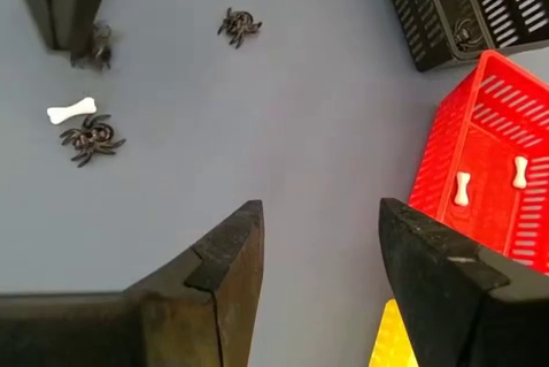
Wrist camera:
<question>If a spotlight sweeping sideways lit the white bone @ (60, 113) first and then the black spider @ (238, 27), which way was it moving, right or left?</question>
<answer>Right.</answer>
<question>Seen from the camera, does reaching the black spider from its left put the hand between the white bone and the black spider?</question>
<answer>Yes.</answer>
